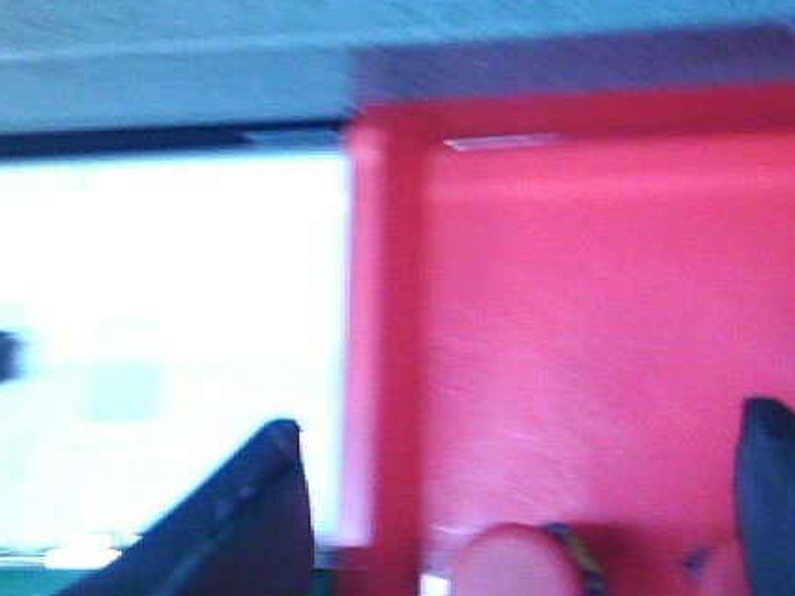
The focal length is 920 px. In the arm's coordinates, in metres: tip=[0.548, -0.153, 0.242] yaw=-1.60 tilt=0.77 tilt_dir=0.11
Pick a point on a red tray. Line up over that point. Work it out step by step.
Red tray: at (586, 269)
Spot straight below the gripper: (620, 565)
Error right in the picture: about -0.006 m
Error up in the picture: about 0.103 m
Picture right, in the arm's axes = (cos(yaw), sin(yaw)) = (cos(-1.60), sin(-1.60)) = (-0.029, -1.000)
Picture up, in the arm's axes = (-sin(yaw), cos(yaw)) = (1.000, -0.029)
Move = error right * picture right + error up * picture up = -0.006 * (-0.029, -1.000) + 0.103 * (1.000, -0.029) = (0.103, 0.003) m
New position = tip + move = (0.548, -0.153) + (0.103, 0.003) = (0.651, -0.150) m
Length of the move = sqrt(0.103^2 + 0.003^2) = 0.103 m
Lined up before moving (within 0.02 m)? 0.103 >= 0.02, so no
